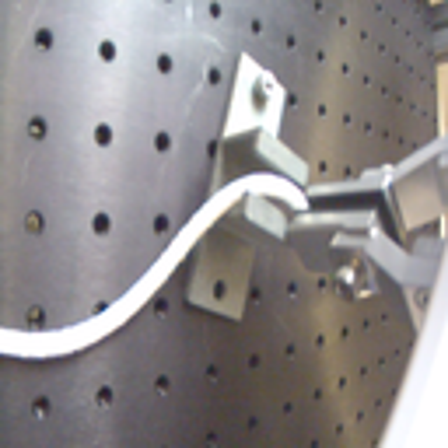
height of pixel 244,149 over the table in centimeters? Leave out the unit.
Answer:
1.8
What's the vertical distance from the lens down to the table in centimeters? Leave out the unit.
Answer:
13.2
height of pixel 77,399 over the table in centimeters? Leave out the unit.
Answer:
0.0
